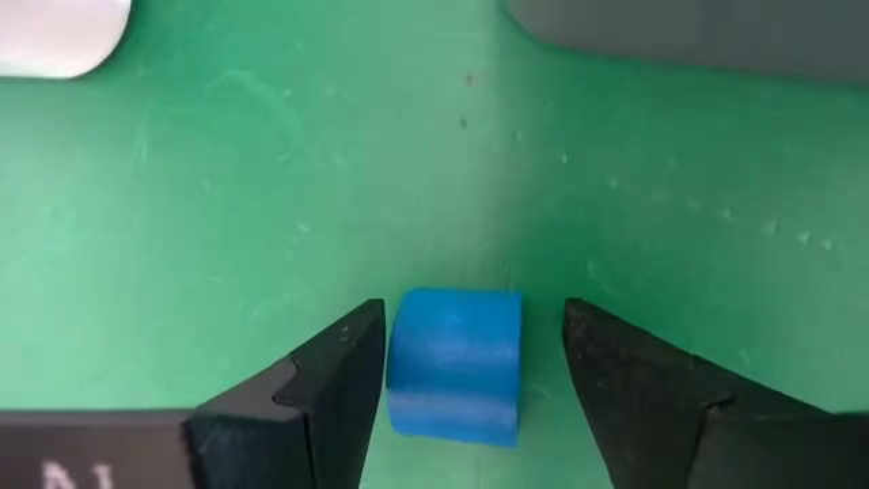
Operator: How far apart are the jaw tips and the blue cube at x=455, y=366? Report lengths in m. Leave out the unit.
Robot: 0.02
